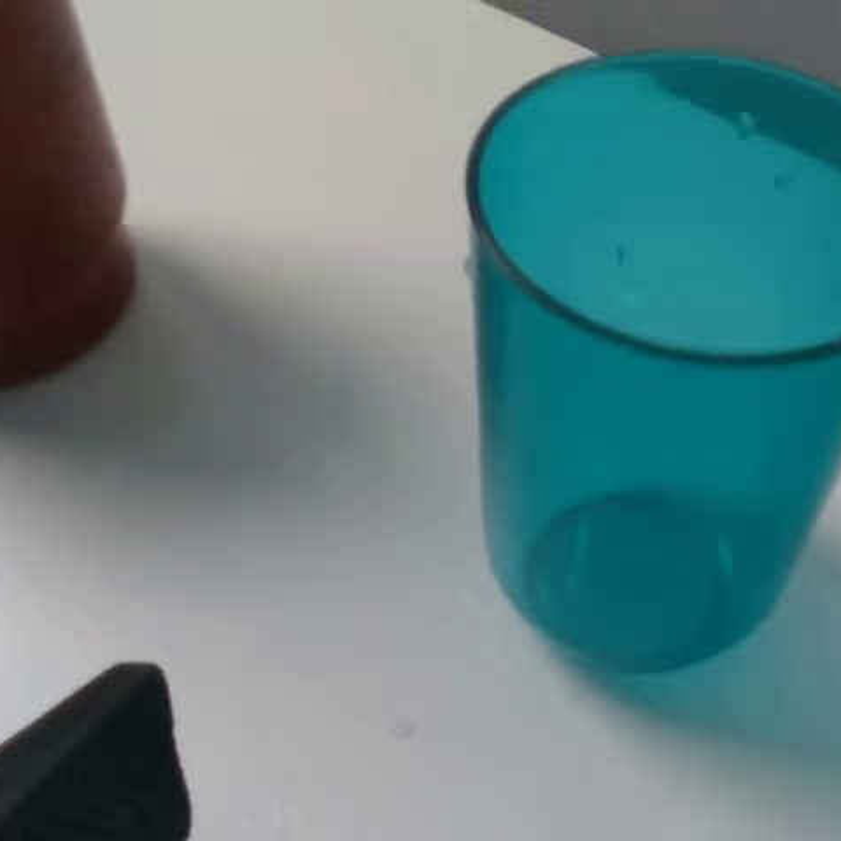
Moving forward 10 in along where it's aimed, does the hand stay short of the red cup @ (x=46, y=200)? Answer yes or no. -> no
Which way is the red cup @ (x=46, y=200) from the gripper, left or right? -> left
